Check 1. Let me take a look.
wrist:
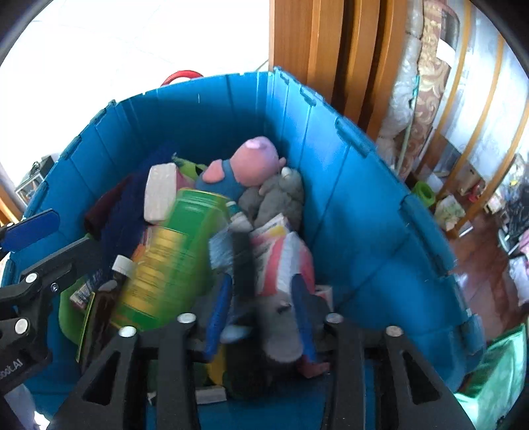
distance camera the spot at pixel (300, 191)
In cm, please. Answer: 29.8 centimeters
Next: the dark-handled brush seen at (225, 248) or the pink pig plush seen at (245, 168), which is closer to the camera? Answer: the dark-handled brush
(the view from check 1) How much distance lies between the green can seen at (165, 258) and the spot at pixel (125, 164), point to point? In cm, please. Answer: 34.1 centimeters
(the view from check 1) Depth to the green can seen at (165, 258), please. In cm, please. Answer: 16.1 centimeters
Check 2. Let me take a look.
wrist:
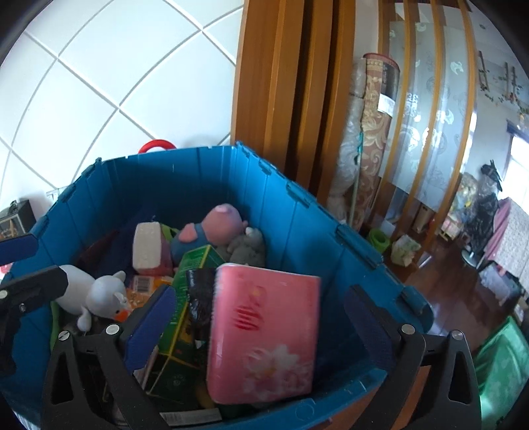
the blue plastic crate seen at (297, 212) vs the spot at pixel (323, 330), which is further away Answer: the blue plastic crate seen at (297, 212)
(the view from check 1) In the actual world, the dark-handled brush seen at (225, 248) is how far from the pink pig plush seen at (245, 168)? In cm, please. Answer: 19.2 centimeters
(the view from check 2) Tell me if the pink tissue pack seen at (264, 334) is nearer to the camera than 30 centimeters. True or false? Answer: true
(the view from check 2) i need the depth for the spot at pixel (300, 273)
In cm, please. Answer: 27.3 centimeters
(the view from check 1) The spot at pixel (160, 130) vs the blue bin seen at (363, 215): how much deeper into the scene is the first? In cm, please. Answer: 24.5 centimeters
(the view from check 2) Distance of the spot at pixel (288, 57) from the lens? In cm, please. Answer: 52.5 centimeters
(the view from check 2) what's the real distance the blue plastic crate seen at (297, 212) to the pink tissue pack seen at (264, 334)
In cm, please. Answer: 17.4 centimeters
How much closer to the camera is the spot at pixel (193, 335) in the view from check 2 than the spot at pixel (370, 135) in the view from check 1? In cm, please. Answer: 54.3 centimeters
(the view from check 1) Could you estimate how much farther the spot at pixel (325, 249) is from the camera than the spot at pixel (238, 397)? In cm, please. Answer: 8.7 centimeters
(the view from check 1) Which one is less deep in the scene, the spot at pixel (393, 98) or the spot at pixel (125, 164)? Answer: the spot at pixel (125, 164)
